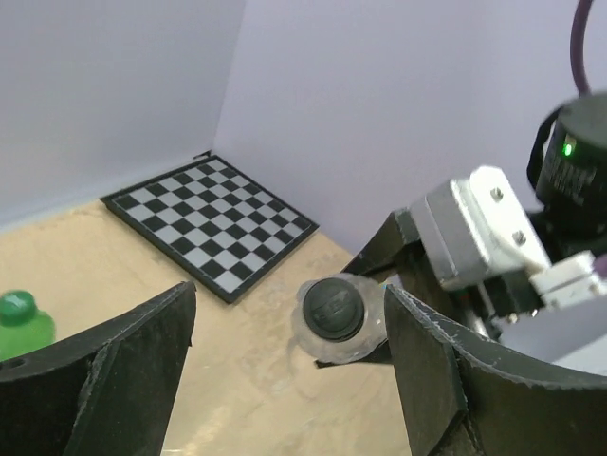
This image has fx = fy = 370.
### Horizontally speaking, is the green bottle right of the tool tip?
No.

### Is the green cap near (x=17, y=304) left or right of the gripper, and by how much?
26.3 centimeters left.

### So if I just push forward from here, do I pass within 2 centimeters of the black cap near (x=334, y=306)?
No.

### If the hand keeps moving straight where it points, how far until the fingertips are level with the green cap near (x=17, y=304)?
Roughly 9.7 centimeters.

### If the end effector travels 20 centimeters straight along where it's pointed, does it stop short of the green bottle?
No.

